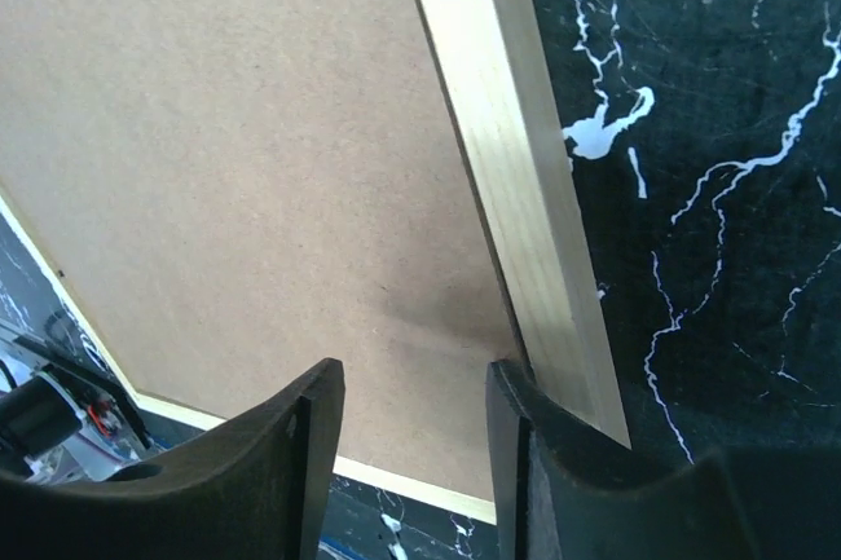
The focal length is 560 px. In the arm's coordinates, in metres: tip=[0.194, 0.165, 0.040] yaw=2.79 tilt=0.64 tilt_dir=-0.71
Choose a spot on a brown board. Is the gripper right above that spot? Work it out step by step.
Brown board: pixel (208, 131)
Going straight down, the gripper lands at: (450, 331)
Gap right in the picture ~ -0.089 m
Gap up in the picture ~ 0.041 m
Picture right, in the arm's axes = (cos(yaw), sin(yaw)) = (cos(2.79), sin(2.79)) = (-0.939, 0.344)
Picture up, in the arm's axes = (-sin(yaw), cos(yaw)) = (-0.344, -0.939)
Move = gap right * picture right + gap up * picture up = -0.089 * (-0.939, 0.344) + 0.041 * (-0.344, -0.939) = (0.069, -0.069) m
Goal = tip + move = (0.194, 0.165) + (0.069, -0.069) = (0.263, 0.096) m
Length of the move = sqrt(0.069**2 + (-0.069)**2) = 0.098 m
Lined up (within 0.02 m)? 0.098 >= 0.02, so no
